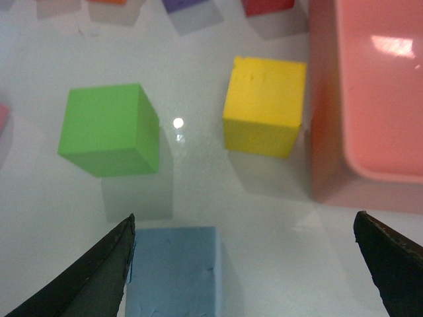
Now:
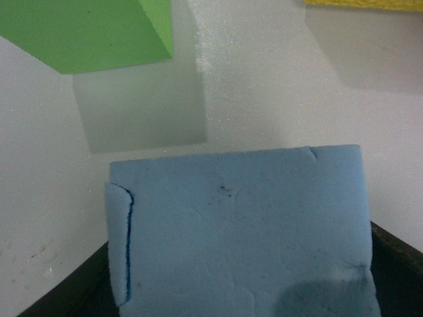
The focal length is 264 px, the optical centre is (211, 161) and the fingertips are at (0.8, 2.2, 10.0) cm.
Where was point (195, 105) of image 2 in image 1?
[168, 197]
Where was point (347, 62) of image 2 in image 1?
[247, 179]
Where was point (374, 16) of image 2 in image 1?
[261, 158]
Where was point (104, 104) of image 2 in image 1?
[118, 194]
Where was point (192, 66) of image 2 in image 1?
[167, 177]
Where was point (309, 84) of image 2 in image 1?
[227, 190]
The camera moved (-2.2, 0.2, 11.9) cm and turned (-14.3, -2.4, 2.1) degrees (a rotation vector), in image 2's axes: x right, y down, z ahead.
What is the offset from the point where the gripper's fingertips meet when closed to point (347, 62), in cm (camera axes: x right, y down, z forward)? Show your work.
Same point in image 1: (247, 179)
Lens distortion: small
Without the rotation = (247, 179) rotated by (14.3, 2.4, -2.1) degrees = (258, 111)
Disparity in x = 258 - 347 = -89 px
Pixels from centre = 258 - 211 = 47 px
Depth = (focal length * move right - pixels from centre * move ahead) / disparity = (264 * (-2.2) - 47 * 11.9) / (-89) = (-580.8 - 559.3) / (-89) = -1140.1 / (-89) = 12.8 cm
Right of the camera = (x - centre x) * depth / focal length = (347 - 211) * 12.8 / 264 = 6.6 cm
Down from the camera = (y - centre y) * depth / focal length = (62 - 161) * 12.8 / 264 = -4.8 cm
Offset = (right, down, depth) - fingertips = (6.6, -4.8, 12.8) - (0.8, 2.2, 10.0) = (5.8, -7.0, 2.8) cm
If I closed now, would that point be between the fingertips? no
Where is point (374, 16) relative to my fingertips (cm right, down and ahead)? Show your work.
Same point in image 1: (261, 158)
Lens distortion: small
Without the rotation = (261, 158) rotated by (14.3, 2.4, -2.1) degrees = (273, 88)
Disparity in x = 273 - 374 = -101 px
Pixels from centre = 273 - 211 = 62 px
Depth = (focal length * move right - pixels from centre * move ahead) / disparity = (264 * (-2.2) - 62 * 11.9) / (-101) = (-580.8 - 737.8) / (-101) = -1318.6 / (-101) = 13.1 cm
Right of the camera: about 8.2 cm
Down from the camera: about -7.3 cm
Offset = (right, down, depth) - fingertips = (8.2, -7.3, 13.1) - (0.8, 2.2, 10.0) = (7.4, -9.5, 3.1) cm
If I closed now, would that point be between the fingertips? no
